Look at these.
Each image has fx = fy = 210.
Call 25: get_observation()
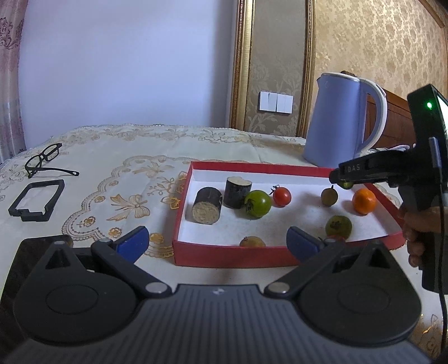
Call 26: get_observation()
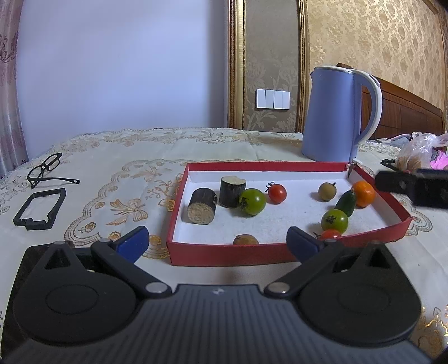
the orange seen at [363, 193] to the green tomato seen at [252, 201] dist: 183 millimeters.
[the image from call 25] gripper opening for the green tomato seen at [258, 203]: 36 millimeters.
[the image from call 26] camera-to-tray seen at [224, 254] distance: 184 millimeters.
